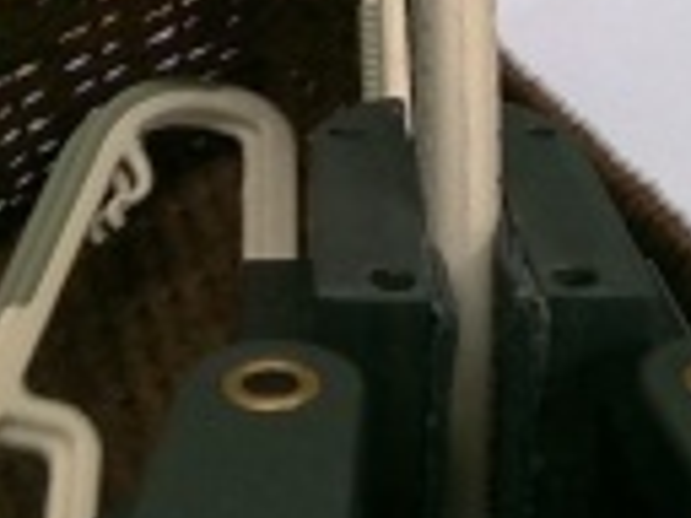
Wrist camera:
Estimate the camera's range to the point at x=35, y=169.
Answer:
36.4 centimeters
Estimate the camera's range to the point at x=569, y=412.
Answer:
8.2 centimeters
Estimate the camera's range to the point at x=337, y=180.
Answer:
9.6 centimeters
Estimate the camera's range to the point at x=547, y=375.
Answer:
8.1 centimeters
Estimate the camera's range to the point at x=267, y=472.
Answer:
6.6 centimeters
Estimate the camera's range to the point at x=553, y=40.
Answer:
43.4 centimeters
